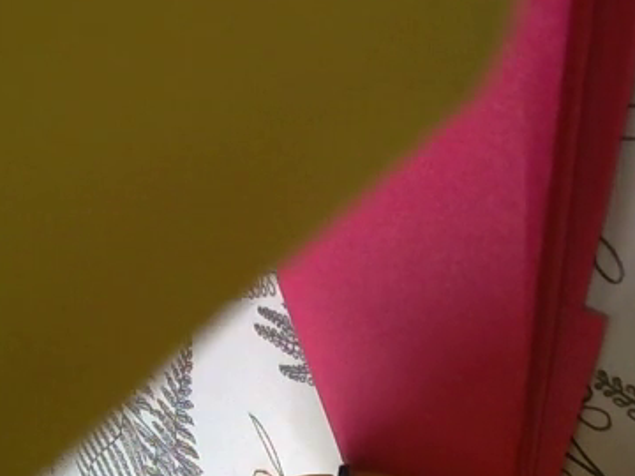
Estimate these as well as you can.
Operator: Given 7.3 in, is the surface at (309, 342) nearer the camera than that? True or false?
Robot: True
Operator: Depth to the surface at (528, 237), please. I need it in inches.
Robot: Its depth is about 2.5 in.
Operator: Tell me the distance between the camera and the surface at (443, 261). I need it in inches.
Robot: Roughly 2.8 in.
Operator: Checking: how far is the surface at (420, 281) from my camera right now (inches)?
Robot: That's 2.9 in.
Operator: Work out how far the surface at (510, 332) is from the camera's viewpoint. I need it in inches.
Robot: Somewhere near 2.7 in.
